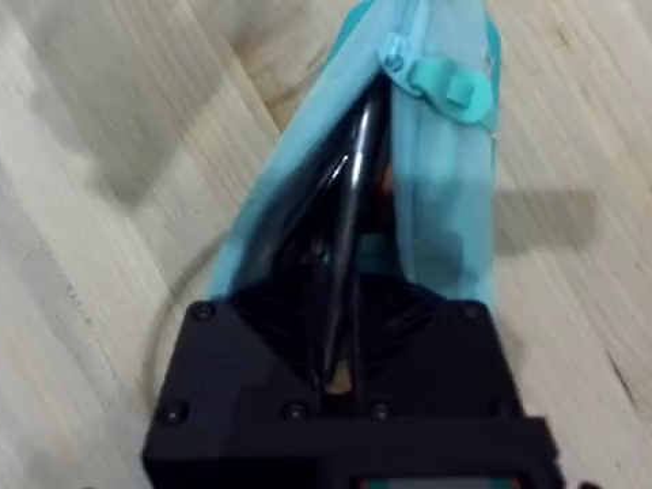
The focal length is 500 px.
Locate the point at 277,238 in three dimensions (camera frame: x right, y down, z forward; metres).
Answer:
(-0.017, -0.002, 0.180)

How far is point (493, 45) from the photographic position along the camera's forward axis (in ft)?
0.74

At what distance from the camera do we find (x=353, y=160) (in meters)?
0.18

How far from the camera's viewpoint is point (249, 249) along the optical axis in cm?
17.5

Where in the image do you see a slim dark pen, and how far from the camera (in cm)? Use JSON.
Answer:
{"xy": [348, 216], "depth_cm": 17.8}

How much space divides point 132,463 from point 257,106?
0.20 meters

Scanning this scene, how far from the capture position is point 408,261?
19.5cm

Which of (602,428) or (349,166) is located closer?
(349,166)

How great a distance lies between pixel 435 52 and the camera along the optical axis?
16.3cm

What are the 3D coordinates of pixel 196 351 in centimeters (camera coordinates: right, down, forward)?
(-3.8, 3.1, 14.8)

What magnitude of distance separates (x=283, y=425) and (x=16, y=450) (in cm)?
23.0

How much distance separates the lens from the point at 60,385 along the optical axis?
0.27m

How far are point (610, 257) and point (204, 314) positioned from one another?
0.20m

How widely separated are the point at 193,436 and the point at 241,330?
3.9 cm

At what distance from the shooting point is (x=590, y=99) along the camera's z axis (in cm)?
24.6

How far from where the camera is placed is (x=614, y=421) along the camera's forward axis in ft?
0.83

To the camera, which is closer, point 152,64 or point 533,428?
point 533,428
